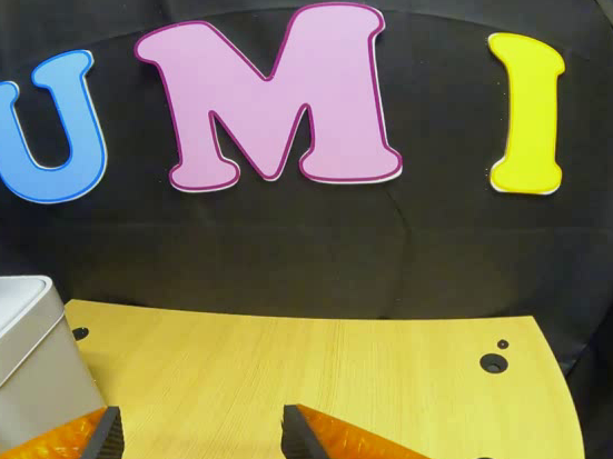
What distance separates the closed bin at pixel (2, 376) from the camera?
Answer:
230 millimetres
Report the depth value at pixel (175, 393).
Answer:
530 millimetres
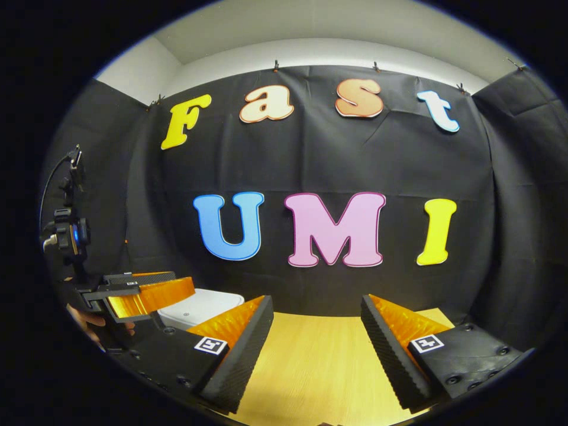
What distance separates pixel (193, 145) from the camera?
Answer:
782 millimetres
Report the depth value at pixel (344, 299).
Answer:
700 millimetres
